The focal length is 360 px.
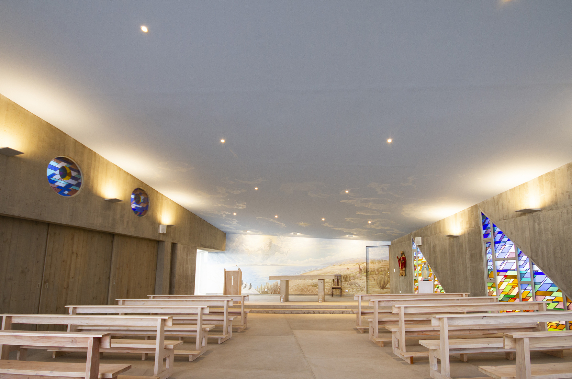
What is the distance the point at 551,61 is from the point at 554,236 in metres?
3.51

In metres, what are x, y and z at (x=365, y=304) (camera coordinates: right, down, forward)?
(2.55, 3.69, 11.55)

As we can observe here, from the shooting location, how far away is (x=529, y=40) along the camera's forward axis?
10.5 ft

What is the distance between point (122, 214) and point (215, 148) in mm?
3192

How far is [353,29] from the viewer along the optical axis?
3301 millimetres

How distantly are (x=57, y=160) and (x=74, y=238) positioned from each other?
5.23 feet

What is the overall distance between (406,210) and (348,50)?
6.65 m

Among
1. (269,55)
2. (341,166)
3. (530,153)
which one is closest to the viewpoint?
(269,55)

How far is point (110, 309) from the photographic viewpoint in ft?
15.3

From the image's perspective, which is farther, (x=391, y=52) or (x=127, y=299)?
(x=127, y=299)

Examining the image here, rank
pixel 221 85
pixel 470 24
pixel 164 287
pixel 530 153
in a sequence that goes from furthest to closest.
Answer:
pixel 164 287
pixel 530 153
pixel 221 85
pixel 470 24

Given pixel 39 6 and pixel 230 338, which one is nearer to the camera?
pixel 39 6

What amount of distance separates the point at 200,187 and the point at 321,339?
4940 millimetres

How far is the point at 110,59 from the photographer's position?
13.7ft

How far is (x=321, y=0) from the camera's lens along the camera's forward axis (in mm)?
3010

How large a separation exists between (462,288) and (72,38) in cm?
922

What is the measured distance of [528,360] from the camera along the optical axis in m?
2.63

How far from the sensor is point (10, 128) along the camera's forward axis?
17.1ft

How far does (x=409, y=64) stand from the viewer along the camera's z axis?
3.69m

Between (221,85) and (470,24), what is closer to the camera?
(470,24)

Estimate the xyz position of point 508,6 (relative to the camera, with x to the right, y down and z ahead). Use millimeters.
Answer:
(1770, -1457, 2877)

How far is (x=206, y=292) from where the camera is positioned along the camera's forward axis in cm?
1534

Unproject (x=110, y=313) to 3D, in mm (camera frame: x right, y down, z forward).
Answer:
(-2559, 1804, 5164)
